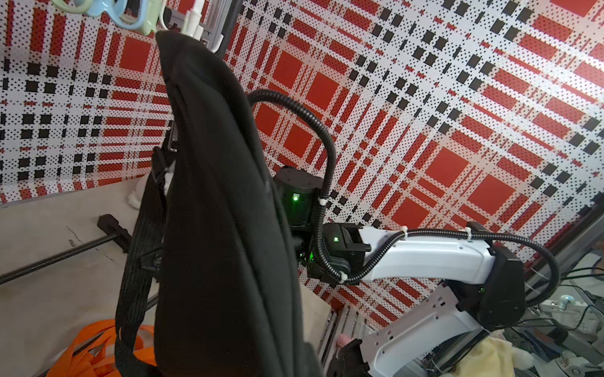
Query: What's the camera depth reading for point (3, 274)?
Result: 43.1 cm.
Query: Of point (385, 306) and point (512, 11), which one is farther from the camera?
Result: Point (385, 306).
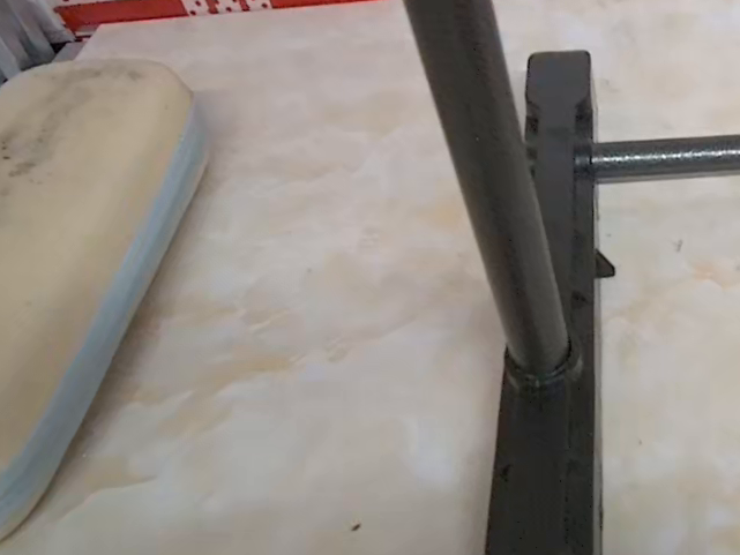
Query: What's the camera depth reading for point (125, 280)?
Result: 28.9 cm.
Query: Of point (199, 328) and point (615, 441), which one is farther from the camera?
Result: Point (199, 328).
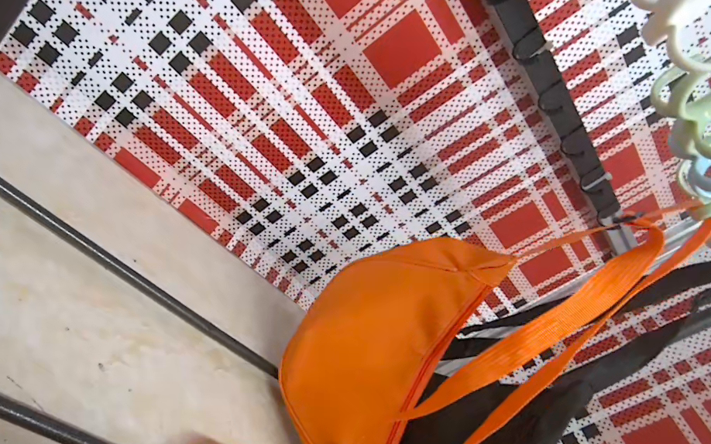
Query: What's the camera depth reading for point (604, 106)?
Result: 77.5 cm.
Query: Of point (396, 386) and point (149, 96), which one is farther from the camera?
Result: Point (149, 96).
